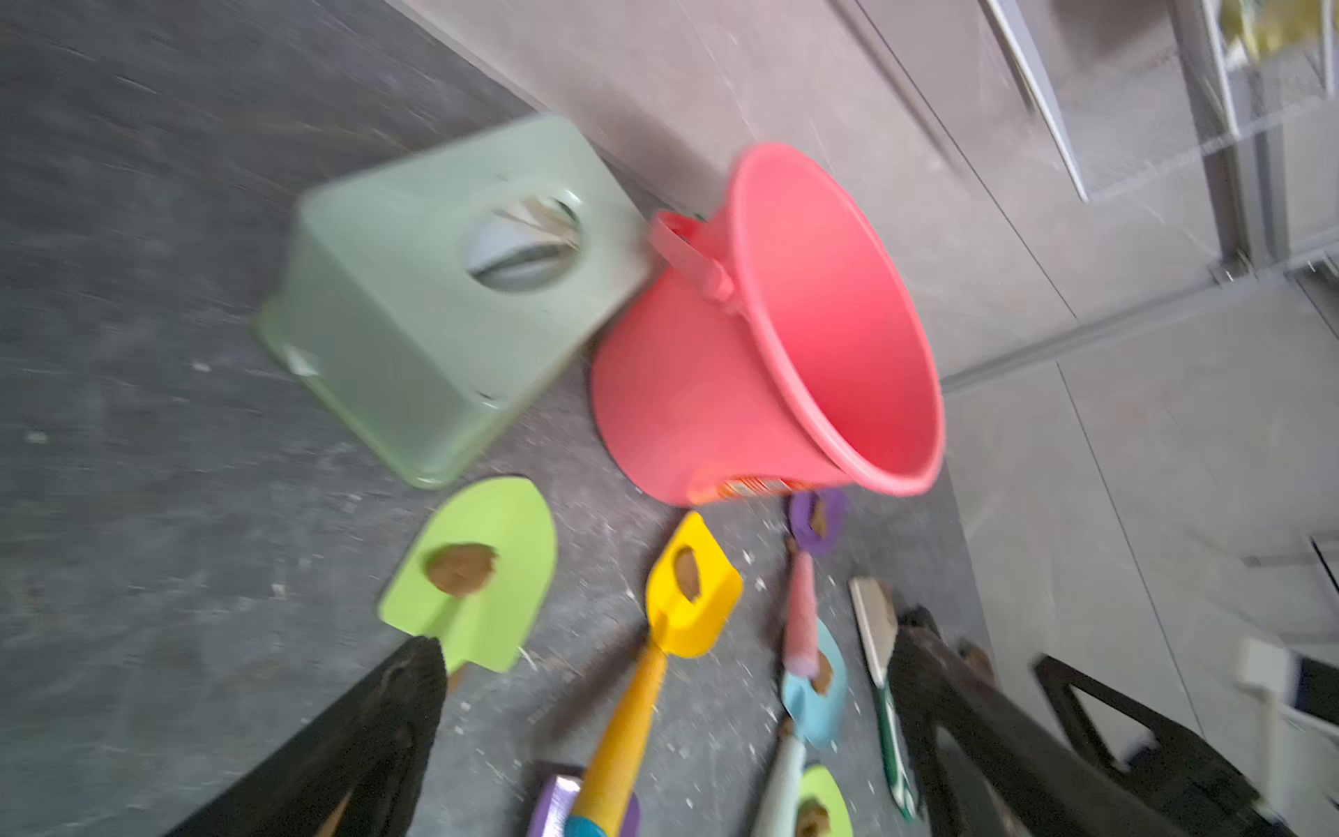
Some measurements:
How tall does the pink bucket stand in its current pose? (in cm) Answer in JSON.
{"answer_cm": 17.8}
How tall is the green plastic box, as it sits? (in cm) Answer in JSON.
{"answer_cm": 10.0}
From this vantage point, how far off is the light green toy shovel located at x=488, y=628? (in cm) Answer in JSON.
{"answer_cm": 25.0}
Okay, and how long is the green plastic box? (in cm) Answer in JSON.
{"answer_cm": 20.4}
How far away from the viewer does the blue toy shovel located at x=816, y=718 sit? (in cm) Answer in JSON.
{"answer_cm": 39.0}
